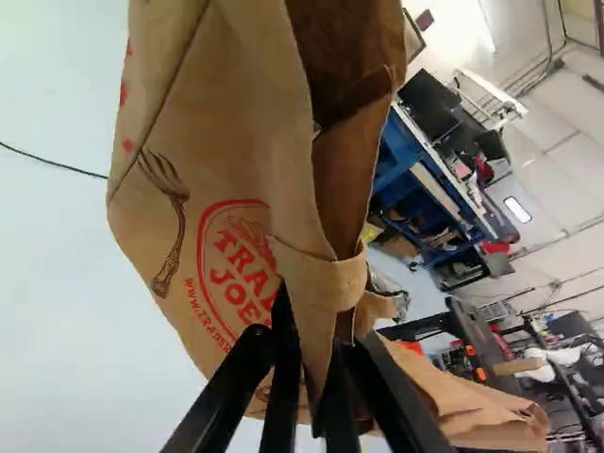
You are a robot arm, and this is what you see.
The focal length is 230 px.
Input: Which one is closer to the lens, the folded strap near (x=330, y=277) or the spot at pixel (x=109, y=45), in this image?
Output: The folded strap near (x=330, y=277)
